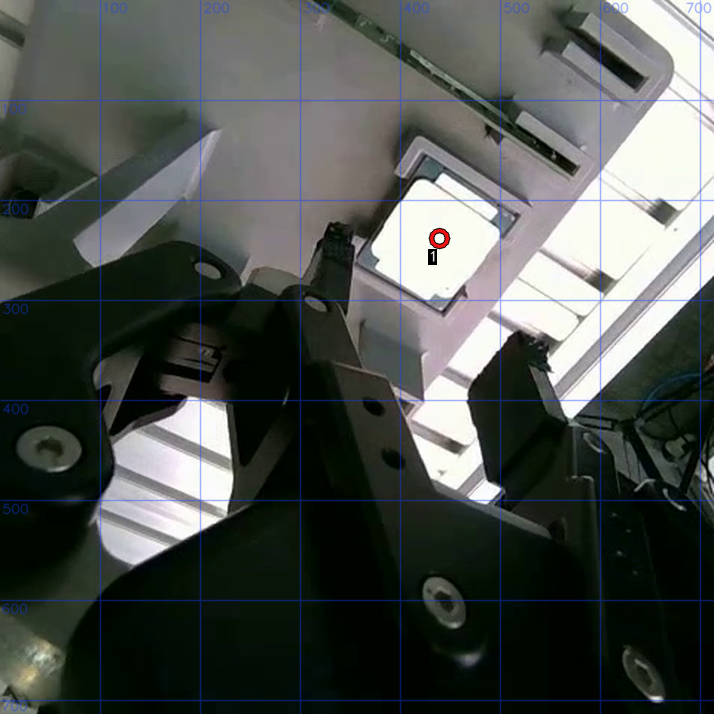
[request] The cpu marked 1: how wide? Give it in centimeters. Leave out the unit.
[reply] 4.3
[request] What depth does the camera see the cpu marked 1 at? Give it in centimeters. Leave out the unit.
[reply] 24.4
